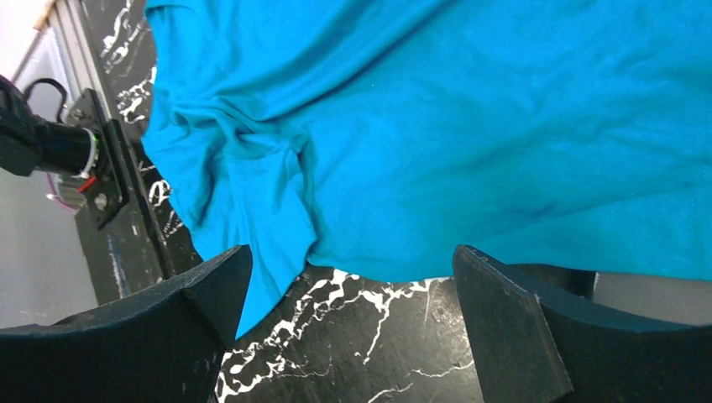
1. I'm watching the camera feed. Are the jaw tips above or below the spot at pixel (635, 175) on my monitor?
Below
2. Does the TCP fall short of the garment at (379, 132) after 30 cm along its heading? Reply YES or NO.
NO
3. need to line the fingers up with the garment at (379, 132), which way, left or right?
Right
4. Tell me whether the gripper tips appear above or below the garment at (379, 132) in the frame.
Below
